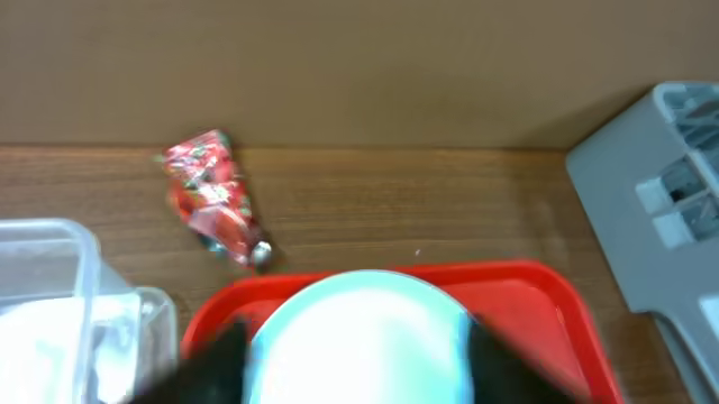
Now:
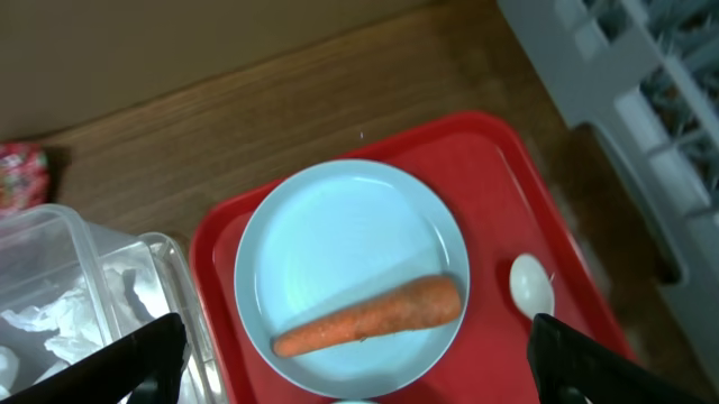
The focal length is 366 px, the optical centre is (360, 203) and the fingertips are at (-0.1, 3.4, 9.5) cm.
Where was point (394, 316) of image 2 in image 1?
out of view
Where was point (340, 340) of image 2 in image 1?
out of view
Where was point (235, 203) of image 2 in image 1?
[263, 284]
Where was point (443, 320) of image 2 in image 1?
out of view
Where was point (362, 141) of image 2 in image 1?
[416, 258]
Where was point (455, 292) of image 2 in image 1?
out of view
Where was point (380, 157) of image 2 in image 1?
[435, 281]
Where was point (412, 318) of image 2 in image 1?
out of view
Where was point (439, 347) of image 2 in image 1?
out of view
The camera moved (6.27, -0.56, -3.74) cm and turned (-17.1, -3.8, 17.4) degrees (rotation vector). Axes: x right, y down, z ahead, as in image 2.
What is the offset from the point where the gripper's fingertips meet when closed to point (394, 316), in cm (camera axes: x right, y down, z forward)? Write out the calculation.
Match in image 1: out of view, so can't triangulate
Depth by eye ≈ 26.5 cm
Right of the camera = (x - centre x) * depth / focal length = (394 - 360) * 26.5 / 366 = 2.5 cm
Down from the camera = (y - centre y) * depth / focal length = (316 - 203) * 26.5 / 366 = 8.2 cm
Offset = (right, down, depth) - fingertips = (2.5, 8.2, 26.5) - (-0.1, 3.4, 9.5) = (2.6, 4.8, 17.0) cm
Between the fingers? no
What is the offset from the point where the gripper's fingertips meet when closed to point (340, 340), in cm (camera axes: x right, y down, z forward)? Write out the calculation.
Match in image 1: out of view, so can't triangulate
Depth by eye ≈ 27.2 cm
Right of the camera = (x - centre x) * depth / focal length = (340 - 360) * 27.2 / 366 = -1.5 cm
Down from the camera = (y - centre y) * depth / focal length = (340 - 203) * 27.2 / 366 = 10.2 cm
Offset = (right, down, depth) - fingertips = (-1.5, 10.2, 27.2) - (-0.1, 3.4, 9.5) = (-1.4, 6.8, 17.7) cm
Between the fingers? no
